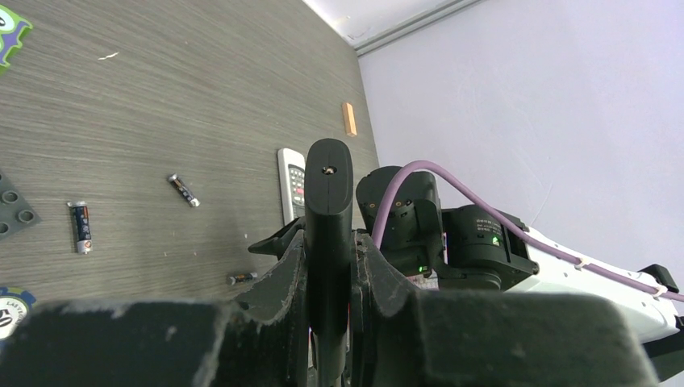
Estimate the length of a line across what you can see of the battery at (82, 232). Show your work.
Physical size ≈ 4.2 cm
Edges: (76, 201), (86, 253)
Size in pixels = sqrt((86 - 76)^2 + (253 - 201)^2) = 53 px
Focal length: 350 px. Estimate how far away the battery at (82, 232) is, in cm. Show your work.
Depth = focal length * physical size / size in pixels = 350 * 4.2 / 53 = 27.7 cm
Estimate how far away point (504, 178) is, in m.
0.81
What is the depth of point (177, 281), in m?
0.35
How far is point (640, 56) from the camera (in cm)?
70.4
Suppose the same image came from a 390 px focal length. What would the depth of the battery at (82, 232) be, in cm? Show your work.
Depth = focal length * physical size / size in pixels = 390 * 4.2 / 53 = 30.9 cm
